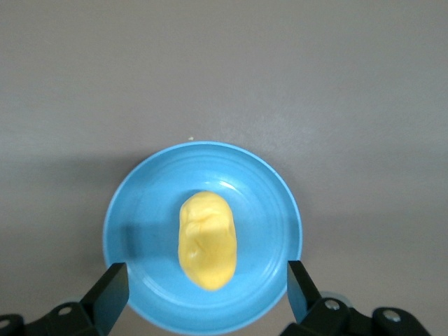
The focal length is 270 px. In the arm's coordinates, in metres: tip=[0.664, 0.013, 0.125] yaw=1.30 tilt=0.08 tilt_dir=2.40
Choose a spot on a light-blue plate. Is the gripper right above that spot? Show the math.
Light-blue plate: at (141, 234)
Where the gripper would land: (209, 234)
Offset right in the picture ~ -0.072 m
Offset up in the picture ~ -0.012 m
Picture right, in the arm's axes = (cos(yaw), sin(yaw)) = (cos(1.30), sin(1.30)) = (0.267, 0.964)
Picture up, in the arm's axes = (-sin(yaw), cos(yaw)) = (-0.964, 0.267)
Move = offset right * picture right + offset up * picture up = -0.072 * (0.267, 0.964) + (-0.012) * (-0.964, 0.267) = (-0.008, -0.073) m
New position = tip + move = (0.664, 0.013) + (-0.008, -0.073) = (0.656, -0.060) m
Length of the move = sqrt((-0.008)**2 + (-0.073)**2) = 0.073 m
Lined up (within 0.02 m)? 0.073 >= 0.02, so no
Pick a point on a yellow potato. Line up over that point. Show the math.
Yellow potato: at (207, 236)
Where the gripper would land: (209, 234)
Offset right in the picture ~ -0.003 m
Offset up in the picture ~ -0.002 m
Picture right, in the arm's axes = (cos(yaw), sin(yaw)) = (cos(1.30), sin(1.30)) = (0.267, 0.964)
Picture up, in the arm's axes = (-sin(yaw), cos(yaw)) = (-0.964, 0.267)
Move = offset right * picture right + offset up * picture up = -0.003 * (0.267, 0.964) + (-0.002) * (-0.964, 0.267) = (0.001, -0.003) m
New position = tip + move = (0.664, 0.013) + (0.001, -0.003) = (0.665, 0.010) m
Length of the move = sqrt(0.001**2 + (-0.003)**2) = 0.003 m
Lined up before the move (within 0.02 m)? 0.003 < 0.02, so yes
